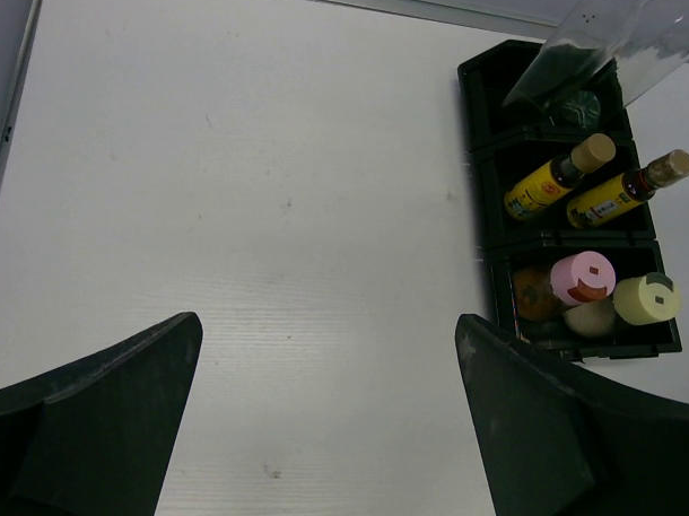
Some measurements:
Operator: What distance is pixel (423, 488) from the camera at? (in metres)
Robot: Close to 0.428 m.
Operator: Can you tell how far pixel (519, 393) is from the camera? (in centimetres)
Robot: Estimated at 9.6 cm.
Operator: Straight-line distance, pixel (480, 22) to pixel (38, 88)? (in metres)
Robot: About 0.560 m, straight-line.
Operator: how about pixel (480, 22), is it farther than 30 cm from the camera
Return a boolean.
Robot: True
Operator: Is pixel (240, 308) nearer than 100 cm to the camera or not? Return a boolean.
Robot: True
